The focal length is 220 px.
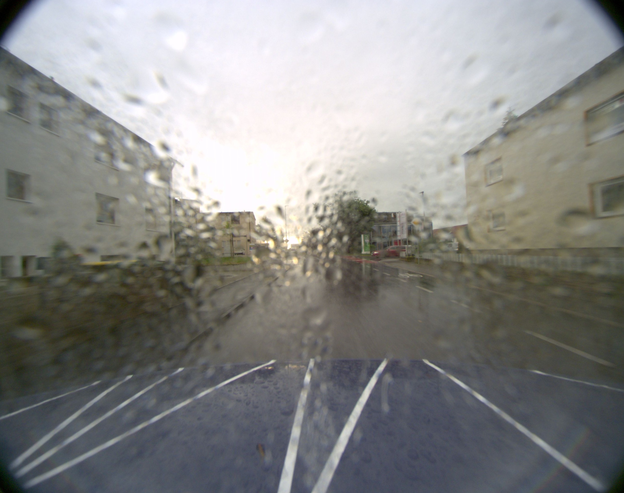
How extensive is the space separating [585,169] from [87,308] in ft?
50.7

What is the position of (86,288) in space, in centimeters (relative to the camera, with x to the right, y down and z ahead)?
(-350, 60, 338)

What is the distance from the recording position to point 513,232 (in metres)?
11.7

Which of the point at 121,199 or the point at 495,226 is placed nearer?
the point at 121,199

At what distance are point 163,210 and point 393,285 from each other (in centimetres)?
1368

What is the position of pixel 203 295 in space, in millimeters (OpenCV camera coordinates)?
(-3620, 1531, 7220)

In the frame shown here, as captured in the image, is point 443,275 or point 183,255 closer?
point 443,275

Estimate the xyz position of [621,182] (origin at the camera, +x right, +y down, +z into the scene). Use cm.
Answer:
(1068, -231, 758)

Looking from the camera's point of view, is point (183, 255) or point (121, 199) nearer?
point (121, 199)

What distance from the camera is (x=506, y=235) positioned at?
40.0ft

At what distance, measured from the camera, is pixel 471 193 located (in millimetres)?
14851

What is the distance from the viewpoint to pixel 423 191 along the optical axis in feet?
66.6

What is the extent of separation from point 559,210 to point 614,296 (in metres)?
6.55

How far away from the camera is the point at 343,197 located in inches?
1368

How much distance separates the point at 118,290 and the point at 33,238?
5.29 metres

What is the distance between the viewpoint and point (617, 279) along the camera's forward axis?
5.57 metres

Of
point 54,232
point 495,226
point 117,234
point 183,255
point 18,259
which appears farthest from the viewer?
point 183,255

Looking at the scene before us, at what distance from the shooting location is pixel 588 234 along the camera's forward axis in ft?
27.6

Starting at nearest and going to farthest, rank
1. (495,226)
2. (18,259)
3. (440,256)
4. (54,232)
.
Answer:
(18,259)
(54,232)
(440,256)
(495,226)

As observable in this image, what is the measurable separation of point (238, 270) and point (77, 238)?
23.6 feet

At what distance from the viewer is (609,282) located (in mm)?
4971

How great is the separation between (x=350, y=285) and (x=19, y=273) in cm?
1080

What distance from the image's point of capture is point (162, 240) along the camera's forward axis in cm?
1314
